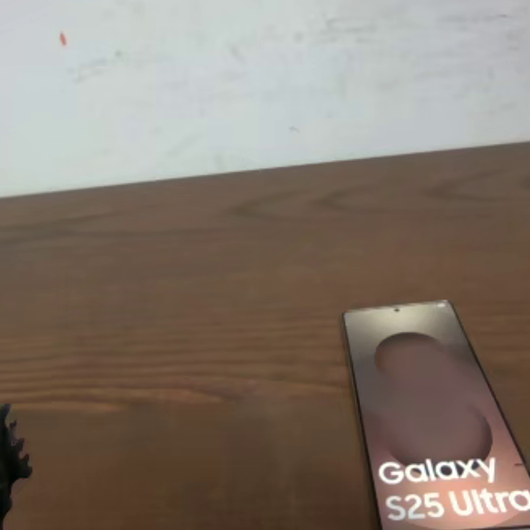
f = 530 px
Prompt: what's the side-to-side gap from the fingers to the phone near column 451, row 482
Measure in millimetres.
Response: right: 91 millimetres

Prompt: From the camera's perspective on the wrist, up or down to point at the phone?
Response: down

